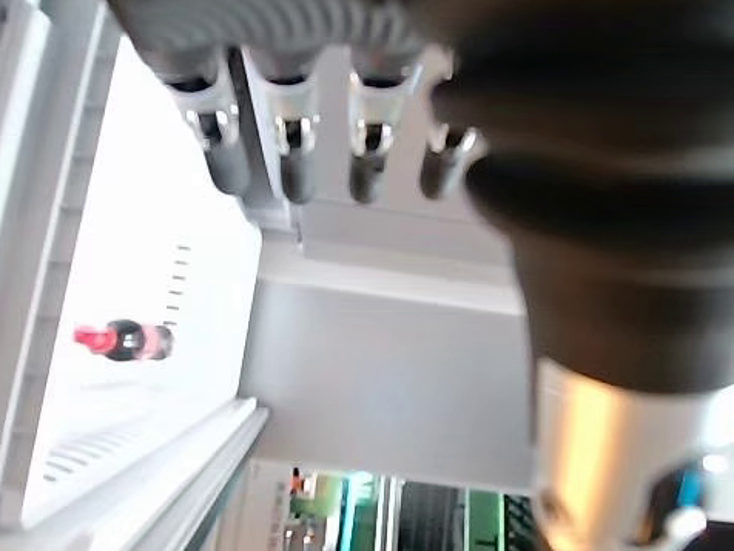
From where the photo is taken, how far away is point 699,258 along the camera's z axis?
0.06m

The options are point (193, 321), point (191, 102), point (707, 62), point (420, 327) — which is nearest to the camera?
point (707, 62)

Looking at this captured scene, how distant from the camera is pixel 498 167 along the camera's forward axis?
0.07 m

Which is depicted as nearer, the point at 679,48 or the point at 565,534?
the point at 679,48

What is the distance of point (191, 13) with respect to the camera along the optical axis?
79 millimetres

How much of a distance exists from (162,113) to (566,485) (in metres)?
0.43

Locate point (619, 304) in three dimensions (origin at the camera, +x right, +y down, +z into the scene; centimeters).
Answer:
(3.2, 0.4, 6.4)

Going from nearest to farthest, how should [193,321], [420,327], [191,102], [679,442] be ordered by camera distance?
[679,442] → [191,102] → [193,321] → [420,327]

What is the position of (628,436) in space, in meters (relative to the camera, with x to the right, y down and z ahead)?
(0.040, 0.025, 0.074)

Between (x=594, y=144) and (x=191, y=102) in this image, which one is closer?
(x=594, y=144)

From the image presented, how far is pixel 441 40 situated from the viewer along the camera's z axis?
0.07 m

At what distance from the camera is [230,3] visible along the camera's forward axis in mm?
76

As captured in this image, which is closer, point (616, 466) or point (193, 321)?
point (616, 466)

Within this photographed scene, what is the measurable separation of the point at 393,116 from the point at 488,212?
0.10m

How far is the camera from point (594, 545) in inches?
3.56

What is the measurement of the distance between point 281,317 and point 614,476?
0.78 metres

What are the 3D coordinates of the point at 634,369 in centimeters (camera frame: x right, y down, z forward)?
(3.7, 1.3, 6.7)

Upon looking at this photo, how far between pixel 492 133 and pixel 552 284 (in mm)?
22

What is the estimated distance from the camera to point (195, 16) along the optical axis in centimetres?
7.9

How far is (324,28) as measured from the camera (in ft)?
0.26

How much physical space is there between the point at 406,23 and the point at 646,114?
36 millimetres

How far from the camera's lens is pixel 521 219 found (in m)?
0.07

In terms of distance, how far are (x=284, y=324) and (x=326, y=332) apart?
0.07 m
